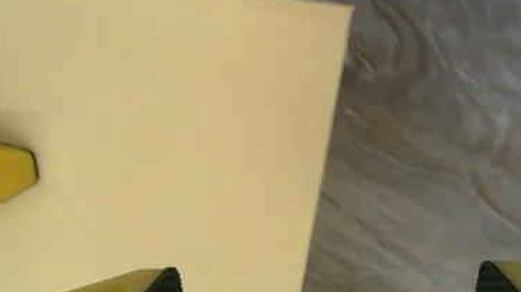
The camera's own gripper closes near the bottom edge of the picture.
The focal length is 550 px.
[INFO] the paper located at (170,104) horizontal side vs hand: Left.
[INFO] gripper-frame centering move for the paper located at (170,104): 59 millimeters to the left, then 24 millimeters down.
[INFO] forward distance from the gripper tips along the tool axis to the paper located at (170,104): 116 millimeters.
